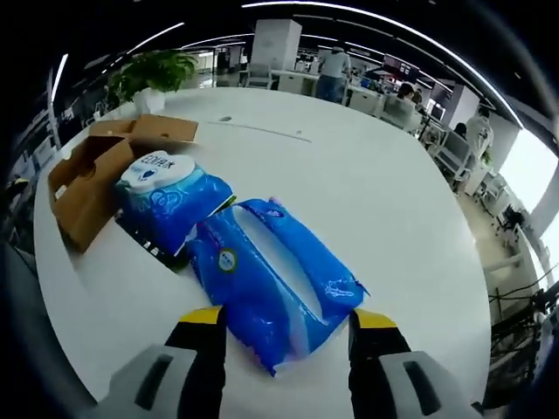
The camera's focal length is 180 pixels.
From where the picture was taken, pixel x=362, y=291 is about 12.3 cm away.
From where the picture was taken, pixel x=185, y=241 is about 15.0 cm away.
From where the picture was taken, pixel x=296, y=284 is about 11.1 cm away.
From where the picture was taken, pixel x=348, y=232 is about 22.0 cm away.
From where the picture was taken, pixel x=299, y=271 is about 11.7 cm away.
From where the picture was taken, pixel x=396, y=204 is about 27.6 cm away.
